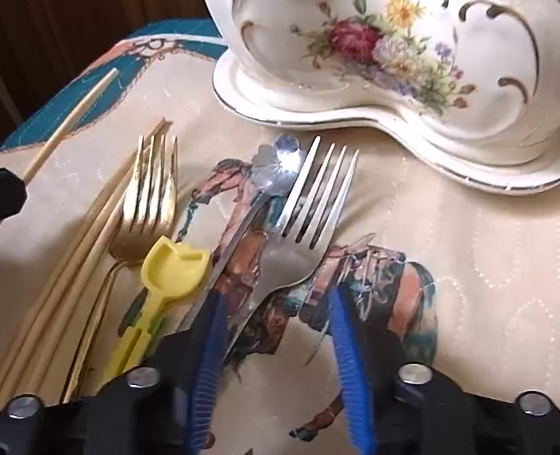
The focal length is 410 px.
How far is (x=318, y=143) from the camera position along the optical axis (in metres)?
0.17

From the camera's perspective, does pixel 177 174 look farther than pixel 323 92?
Yes

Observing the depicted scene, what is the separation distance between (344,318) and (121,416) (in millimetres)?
61

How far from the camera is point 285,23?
13.2 centimetres

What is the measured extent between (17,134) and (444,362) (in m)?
0.27

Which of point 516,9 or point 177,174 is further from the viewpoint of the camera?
point 177,174

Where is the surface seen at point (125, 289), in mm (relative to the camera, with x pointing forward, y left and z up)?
(152, 61, -25)

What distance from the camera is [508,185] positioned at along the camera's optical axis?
13.7cm

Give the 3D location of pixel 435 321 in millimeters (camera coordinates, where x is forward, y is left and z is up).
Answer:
(131, -54, -33)

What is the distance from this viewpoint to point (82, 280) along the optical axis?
0.512 ft

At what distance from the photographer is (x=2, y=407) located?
0.12m

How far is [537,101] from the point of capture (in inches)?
4.27

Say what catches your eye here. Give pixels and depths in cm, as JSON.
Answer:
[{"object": "silver fork", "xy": [310, 205], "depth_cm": 16.8}, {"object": "flower-ended silver utensil", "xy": [273, 170], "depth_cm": 18.0}, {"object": "yellow tulip-ended utensil", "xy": [170, 271], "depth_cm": 15.2}, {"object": "gold fork", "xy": [147, 198], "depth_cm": 18.0}, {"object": "white floral ceramic holder", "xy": [399, 26], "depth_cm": 11.8}]

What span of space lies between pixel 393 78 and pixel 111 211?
13.6cm

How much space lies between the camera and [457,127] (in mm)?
134

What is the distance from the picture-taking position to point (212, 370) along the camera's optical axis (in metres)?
0.09

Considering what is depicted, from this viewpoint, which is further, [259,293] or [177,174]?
[177,174]

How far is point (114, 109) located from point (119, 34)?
1.005ft
